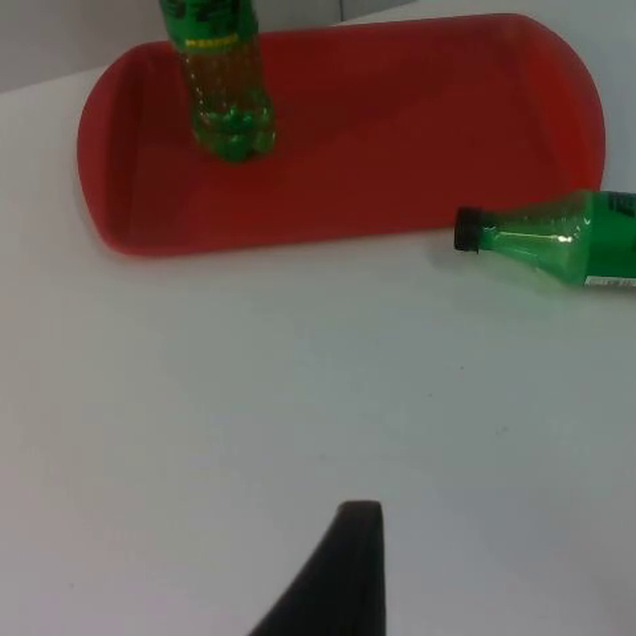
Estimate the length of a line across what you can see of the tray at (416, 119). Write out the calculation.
Real size ≈ 37.9 cm
Edge pixels: (78, 156), (601, 109)
Apparent size = √((601 - 78)² + (156 - 109)²) = 525 px
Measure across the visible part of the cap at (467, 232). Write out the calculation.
Real size ≈ 2.8 cm
Edge pixels: (465, 251), (471, 208)
Apparent size = √((471 - 465)² + (251 - 208)²) = 43 px
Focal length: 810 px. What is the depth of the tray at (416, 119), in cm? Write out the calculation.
Distance = focal length × real size / apparent size = 810 × 37.9 / 525 = 58.5 cm
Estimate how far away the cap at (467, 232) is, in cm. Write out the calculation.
Distance = focal length × real size / apparent size = 810 × 2.8 / 43 = 52.7 cm
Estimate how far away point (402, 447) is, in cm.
45.4
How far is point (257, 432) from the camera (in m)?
0.461
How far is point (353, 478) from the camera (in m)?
0.441
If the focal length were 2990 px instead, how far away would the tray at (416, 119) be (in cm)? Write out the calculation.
Distance = focal length × real size / apparent size = 2990 × 37.9 / 525 = 215.8 cm
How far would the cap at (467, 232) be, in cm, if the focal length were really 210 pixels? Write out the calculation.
Distance = focal length × real size / apparent size = 210 × 2.8 / 43 = 13.7 cm
